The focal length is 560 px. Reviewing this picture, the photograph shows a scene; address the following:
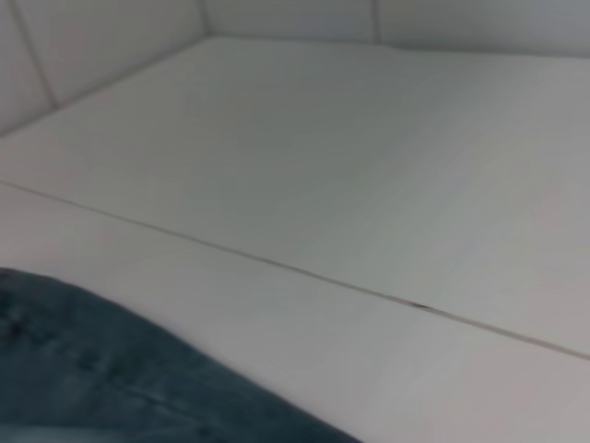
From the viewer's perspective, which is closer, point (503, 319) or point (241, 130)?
point (503, 319)

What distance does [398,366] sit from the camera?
37.0 centimetres

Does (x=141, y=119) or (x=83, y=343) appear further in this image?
(x=141, y=119)

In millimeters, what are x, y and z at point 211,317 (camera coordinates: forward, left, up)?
(438, 70, -75)

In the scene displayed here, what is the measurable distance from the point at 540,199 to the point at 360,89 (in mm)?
372

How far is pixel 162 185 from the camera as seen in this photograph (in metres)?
0.645

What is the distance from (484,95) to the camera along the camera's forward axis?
2.412ft

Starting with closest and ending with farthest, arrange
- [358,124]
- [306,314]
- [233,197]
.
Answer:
[306,314]
[233,197]
[358,124]

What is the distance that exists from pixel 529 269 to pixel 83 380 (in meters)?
0.341

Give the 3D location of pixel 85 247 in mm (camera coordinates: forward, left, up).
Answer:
(555, 213, -25)

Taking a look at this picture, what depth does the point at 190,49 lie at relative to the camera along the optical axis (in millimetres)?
1131

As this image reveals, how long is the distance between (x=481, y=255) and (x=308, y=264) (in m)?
0.143

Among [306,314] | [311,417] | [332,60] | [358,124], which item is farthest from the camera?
[332,60]

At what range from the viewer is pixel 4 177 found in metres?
0.728

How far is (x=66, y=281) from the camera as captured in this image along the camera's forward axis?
50.6cm

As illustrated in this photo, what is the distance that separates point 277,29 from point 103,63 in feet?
1.048

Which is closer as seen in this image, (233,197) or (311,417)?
(311,417)

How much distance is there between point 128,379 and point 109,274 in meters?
0.147

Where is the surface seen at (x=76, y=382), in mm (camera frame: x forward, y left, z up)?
(399, 159, -113)

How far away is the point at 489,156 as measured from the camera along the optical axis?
0.597 metres

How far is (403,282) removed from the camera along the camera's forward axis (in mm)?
441

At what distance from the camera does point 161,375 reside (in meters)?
0.386

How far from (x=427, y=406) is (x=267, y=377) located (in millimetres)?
106
